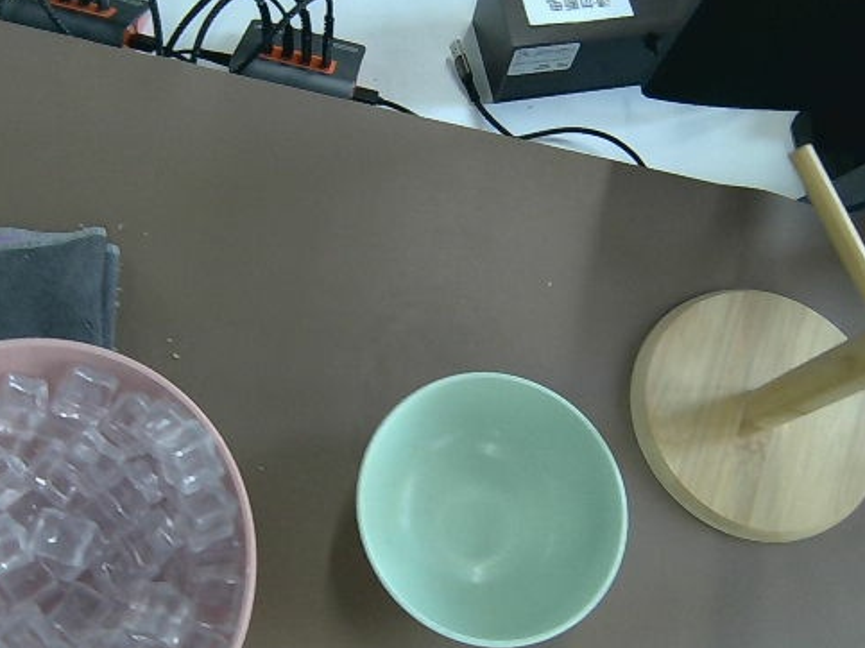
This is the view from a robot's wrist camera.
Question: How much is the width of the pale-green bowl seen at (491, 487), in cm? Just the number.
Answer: 13.3

